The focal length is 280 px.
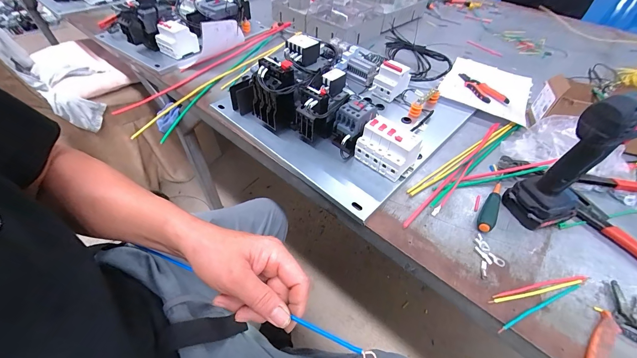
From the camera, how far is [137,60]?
743mm

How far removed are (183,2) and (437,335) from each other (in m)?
1.338

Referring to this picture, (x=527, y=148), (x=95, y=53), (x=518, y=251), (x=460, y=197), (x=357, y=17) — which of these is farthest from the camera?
(x=95, y=53)

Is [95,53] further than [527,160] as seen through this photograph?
Yes

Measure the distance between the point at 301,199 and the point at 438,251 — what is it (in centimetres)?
87.1

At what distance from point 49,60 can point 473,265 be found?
1.444m

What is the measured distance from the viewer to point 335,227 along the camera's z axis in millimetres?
1193

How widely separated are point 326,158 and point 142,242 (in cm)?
31.6

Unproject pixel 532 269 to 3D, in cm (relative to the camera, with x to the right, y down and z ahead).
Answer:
(31.0, 13.1, 40.2)

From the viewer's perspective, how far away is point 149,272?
1.429ft

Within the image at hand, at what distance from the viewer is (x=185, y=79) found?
0.693 m

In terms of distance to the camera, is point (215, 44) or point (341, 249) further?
point (341, 249)

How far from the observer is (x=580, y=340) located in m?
0.342

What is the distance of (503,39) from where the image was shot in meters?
1.036

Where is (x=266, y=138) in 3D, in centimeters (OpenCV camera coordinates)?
(-10.3, -8.0, 54.5)

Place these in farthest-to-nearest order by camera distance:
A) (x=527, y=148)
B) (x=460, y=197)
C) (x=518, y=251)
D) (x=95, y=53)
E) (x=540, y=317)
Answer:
(x=95, y=53) → (x=527, y=148) → (x=460, y=197) → (x=518, y=251) → (x=540, y=317)

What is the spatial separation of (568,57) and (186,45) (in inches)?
47.77

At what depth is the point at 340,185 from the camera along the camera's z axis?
0.468 meters

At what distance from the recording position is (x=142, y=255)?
1.488 feet

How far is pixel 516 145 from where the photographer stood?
0.569 m

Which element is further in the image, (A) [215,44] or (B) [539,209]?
(A) [215,44]

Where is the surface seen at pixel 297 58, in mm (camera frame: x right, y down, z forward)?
(-38, -220, 505)

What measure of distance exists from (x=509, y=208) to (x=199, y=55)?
0.797m
